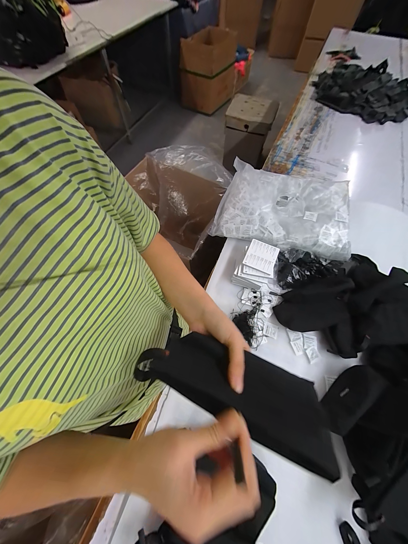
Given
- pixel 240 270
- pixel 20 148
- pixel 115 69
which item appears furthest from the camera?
pixel 115 69

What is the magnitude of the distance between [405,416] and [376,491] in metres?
0.145

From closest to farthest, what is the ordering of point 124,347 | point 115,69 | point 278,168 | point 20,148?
point 20,148, point 124,347, point 278,168, point 115,69

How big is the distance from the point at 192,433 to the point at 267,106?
2377mm

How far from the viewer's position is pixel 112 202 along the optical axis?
0.236 metres

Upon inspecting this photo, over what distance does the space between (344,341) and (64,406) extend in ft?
1.983

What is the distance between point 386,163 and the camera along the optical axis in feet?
3.516

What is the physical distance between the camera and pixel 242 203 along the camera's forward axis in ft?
2.199

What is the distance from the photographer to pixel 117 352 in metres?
0.241

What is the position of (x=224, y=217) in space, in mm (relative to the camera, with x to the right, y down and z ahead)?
(73, -196, 681)

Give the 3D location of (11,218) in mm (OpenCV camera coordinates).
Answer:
(-149, -41, 146)

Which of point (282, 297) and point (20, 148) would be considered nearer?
point (20, 148)

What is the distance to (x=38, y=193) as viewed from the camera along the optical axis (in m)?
0.155

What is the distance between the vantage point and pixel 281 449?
17.1 centimetres

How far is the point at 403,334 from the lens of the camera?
494 mm

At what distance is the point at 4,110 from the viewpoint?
0.136m

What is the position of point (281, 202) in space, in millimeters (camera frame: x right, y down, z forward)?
(304, -273, 745)

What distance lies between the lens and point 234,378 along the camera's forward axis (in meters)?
0.212

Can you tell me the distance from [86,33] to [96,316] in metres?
2.335

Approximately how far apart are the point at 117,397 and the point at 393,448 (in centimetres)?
50.9

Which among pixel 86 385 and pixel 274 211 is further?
pixel 274 211

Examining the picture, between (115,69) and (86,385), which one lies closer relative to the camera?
(86,385)

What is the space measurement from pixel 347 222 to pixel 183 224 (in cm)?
83.7
